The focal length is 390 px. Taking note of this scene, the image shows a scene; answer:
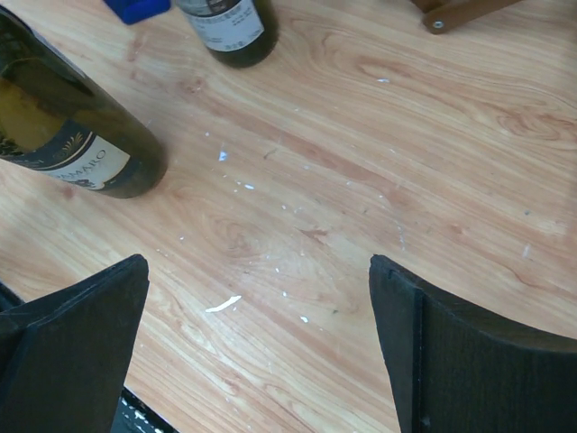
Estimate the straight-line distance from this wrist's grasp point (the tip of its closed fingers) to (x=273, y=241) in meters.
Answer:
0.190

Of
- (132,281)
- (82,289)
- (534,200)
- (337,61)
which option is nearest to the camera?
(82,289)

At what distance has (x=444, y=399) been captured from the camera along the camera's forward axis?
85 millimetres

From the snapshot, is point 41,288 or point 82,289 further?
point 41,288

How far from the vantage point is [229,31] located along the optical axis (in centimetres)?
31.5

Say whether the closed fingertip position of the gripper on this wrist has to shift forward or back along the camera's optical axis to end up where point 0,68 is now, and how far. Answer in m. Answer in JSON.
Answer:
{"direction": "forward", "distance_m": 0.045}

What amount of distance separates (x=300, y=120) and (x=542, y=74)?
0.200 metres

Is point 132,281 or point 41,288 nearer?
point 132,281

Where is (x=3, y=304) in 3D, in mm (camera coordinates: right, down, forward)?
(-291, 90, 381)

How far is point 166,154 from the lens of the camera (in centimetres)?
37.7

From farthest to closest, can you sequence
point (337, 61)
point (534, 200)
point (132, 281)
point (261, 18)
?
point (337, 61)
point (261, 18)
point (534, 200)
point (132, 281)

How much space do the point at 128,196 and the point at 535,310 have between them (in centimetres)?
34.3

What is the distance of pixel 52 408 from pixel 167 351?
0.895 ft

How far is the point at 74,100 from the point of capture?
23.9cm

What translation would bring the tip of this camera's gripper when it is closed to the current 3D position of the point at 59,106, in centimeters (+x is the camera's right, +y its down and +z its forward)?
(-12.8, -8.6, 8.1)

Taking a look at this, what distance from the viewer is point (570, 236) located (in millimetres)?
293

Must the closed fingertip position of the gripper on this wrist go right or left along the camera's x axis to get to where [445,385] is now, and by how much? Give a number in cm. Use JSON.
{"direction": "right", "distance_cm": 4.6}

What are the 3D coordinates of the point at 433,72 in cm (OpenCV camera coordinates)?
(12.5, -12.4, 33.8)

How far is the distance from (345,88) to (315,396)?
0.263m

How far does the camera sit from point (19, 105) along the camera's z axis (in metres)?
0.208

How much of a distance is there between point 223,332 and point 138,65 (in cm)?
29.0

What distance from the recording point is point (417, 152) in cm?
32.8

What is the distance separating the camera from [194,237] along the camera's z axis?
354mm

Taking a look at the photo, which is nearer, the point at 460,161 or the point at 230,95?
the point at 460,161

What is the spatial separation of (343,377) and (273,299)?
0.270 ft

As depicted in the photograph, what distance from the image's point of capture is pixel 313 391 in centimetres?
30.8

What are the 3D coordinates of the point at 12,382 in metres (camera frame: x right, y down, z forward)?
(-0.052, 0.031, 0.070)
